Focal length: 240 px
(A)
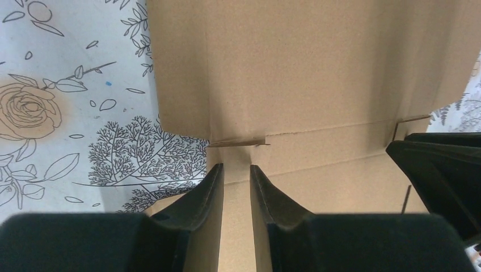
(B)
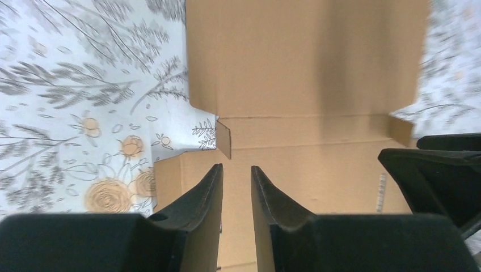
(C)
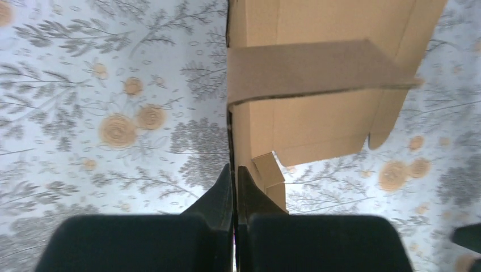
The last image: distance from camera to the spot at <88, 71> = 26.2 cm
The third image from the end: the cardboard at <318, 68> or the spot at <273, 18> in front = the spot at <273, 18>
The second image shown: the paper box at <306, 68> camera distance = 23.6 cm
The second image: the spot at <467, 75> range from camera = 27.8 cm
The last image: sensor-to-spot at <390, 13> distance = 26.3 cm
